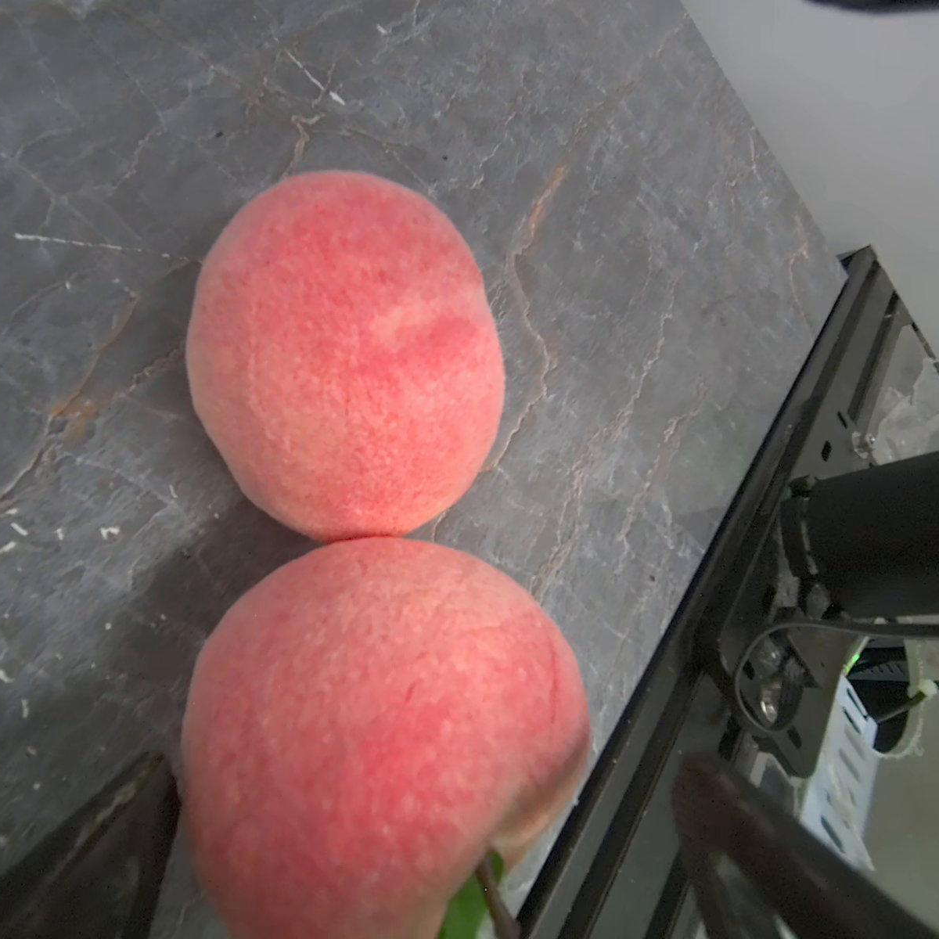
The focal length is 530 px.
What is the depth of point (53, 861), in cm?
6.7
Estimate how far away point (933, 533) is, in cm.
20.6
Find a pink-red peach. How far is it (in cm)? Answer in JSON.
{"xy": [388, 715], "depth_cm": 8.1}
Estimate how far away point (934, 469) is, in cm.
21.1
